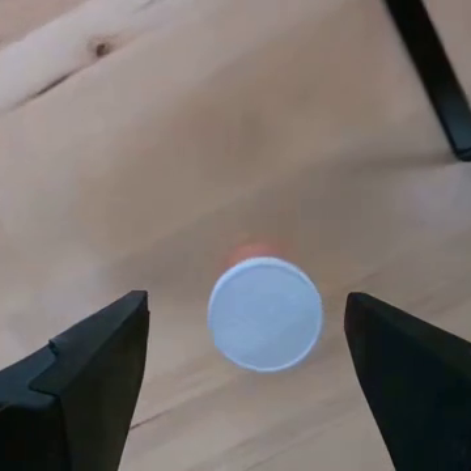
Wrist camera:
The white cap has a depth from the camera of 4 inches.
